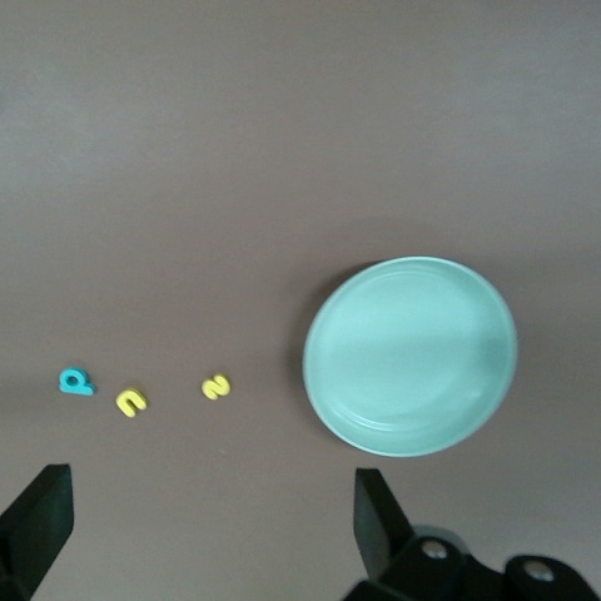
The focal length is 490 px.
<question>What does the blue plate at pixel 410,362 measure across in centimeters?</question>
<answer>roughly 19.8 centimeters</answer>
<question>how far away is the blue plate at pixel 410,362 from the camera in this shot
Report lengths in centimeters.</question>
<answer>roughly 47.5 centimeters</answer>
